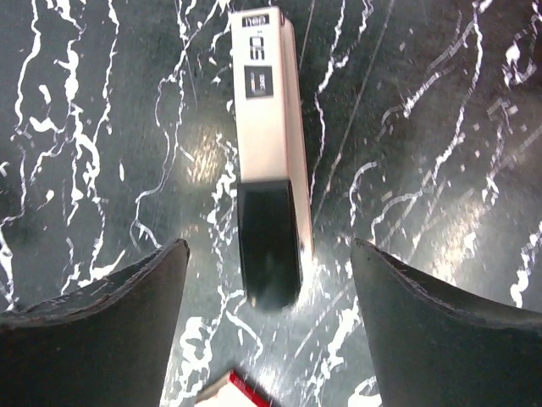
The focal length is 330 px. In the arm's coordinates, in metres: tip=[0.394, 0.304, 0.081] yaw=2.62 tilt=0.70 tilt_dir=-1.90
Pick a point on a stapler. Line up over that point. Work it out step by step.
Stapler: pixel (264, 127)
Going straight down, the gripper lands at: (271, 248)
Error right in the picture: about -0.005 m
Error up in the picture: about 0.055 m
Picture right, in the arm's axes = (cos(yaw), sin(yaw)) = (cos(2.62), sin(2.62)) = (-0.867, 0.498)
Picture up, in the arm's axes = (-sin(yaw), cos(yaw)) = (-0.498, -0.867)
Move = error right * picture right + error up * picture up = -0.005 * (-0.867, 0.498) + 0.055 * (-0.498, -0.867) = (-0.023, -0.050) m
Target = tip + move = (0.394, 0.304) + (-0.023, -0.050) = (0.371, 0.254) m
Distance to move = sqrt((-0.023)^2 + (-0.050)^2) = 0.055 m
Lined up already (within 0.02 m)? 0.055 >= 0.02, so no
